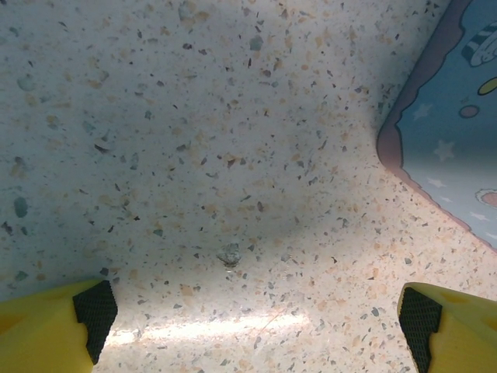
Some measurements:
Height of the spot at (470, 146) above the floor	3.7 cm.
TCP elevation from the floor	1.5 cm.
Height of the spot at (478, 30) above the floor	2.1 cm.
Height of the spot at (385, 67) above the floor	0.0 cm.
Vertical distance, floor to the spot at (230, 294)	0.0 cm.
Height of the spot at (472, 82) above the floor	2.9 cm.
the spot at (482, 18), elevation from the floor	2.0 cm.
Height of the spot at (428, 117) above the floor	1.9 cm.
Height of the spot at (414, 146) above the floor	1.8 cm.
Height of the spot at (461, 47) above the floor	1.7 cm.
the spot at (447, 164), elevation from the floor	3.1 cm.
